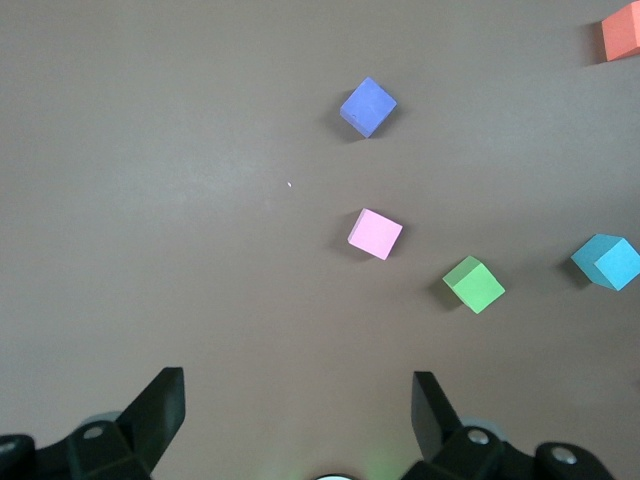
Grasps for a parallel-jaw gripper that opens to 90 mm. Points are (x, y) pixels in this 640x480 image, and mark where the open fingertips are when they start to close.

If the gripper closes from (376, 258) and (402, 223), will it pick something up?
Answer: Yes

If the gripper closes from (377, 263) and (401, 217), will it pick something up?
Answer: Yes

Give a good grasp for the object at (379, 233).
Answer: [[351, 220], [395, 244]]

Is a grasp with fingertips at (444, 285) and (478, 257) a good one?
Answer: Yes

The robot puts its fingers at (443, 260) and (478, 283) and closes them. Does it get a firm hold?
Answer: No

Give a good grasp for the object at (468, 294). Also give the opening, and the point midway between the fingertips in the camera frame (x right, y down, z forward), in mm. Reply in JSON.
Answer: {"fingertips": [[453, 299], [490, 268]], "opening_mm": 79, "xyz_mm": [244, 65, 635]}

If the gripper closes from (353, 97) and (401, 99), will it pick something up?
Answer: No

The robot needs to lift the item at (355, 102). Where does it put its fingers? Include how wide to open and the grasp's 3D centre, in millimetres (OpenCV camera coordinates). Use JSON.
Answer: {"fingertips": [[347, 93], [385, 128]], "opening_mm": 80, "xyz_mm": [67, -207, 600]}

